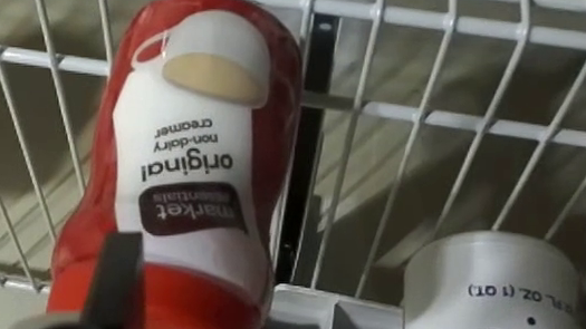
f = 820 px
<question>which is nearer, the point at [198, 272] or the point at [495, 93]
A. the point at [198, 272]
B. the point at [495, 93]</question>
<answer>A</answer>
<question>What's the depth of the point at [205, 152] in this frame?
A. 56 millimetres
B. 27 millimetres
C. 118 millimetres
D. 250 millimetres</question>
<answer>D</answer>
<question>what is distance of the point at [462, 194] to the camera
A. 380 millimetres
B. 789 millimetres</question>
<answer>A</answer>
